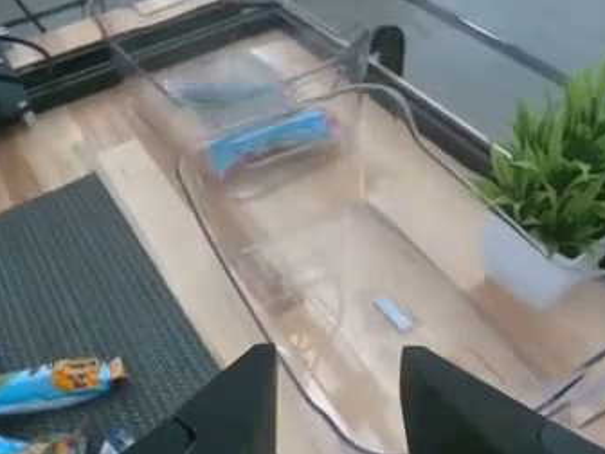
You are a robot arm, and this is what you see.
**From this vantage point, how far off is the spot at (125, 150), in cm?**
57.1 cm

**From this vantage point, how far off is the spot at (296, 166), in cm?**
54.0 cm

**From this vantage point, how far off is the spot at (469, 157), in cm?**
52.9 cm

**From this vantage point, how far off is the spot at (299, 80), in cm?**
64.2 cm

